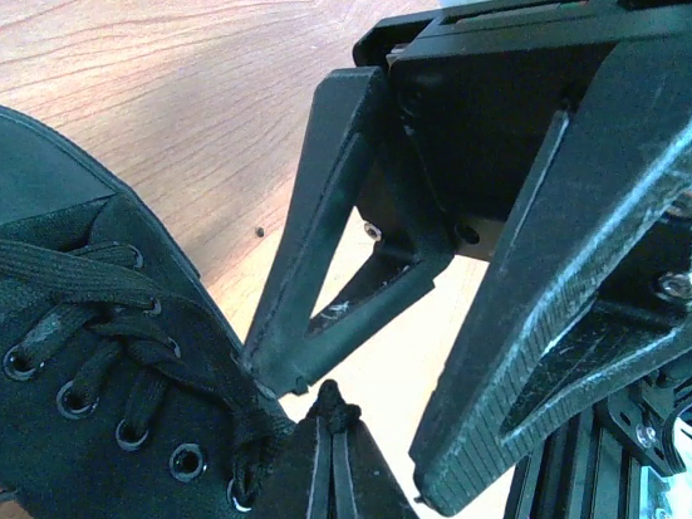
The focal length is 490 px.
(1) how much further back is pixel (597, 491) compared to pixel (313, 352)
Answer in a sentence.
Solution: The depth of pixel (597, 491) exceeds that of pixel (313, 352) by 0.175 meters.
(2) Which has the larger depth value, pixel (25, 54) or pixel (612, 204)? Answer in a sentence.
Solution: Of pixel (25, 54) and pixel (612, 204), the one with the larger depth is pixel (25, 54).
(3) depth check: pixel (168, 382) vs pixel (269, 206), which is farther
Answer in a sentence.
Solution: In this photo, of pixel (168, 382) and pixel (269, 206), the more distant one is pixel (269, 206).
